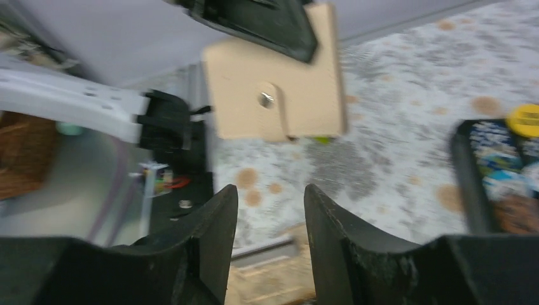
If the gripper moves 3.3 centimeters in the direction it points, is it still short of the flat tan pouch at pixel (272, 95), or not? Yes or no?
yes
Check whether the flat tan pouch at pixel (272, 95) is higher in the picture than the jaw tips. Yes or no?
yes
